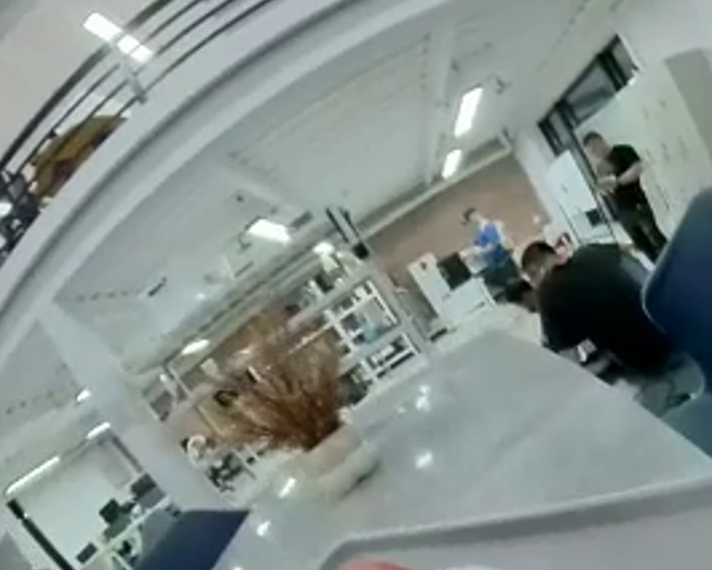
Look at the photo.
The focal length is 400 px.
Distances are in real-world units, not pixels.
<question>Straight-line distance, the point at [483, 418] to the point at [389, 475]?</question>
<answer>~14.9 cm</answer>
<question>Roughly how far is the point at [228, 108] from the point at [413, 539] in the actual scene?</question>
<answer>~292.0 cm</answer>
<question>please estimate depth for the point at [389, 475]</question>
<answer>~50.1 cm</answer>
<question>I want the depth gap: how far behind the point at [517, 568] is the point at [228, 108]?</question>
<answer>~254.0 cm</answer>
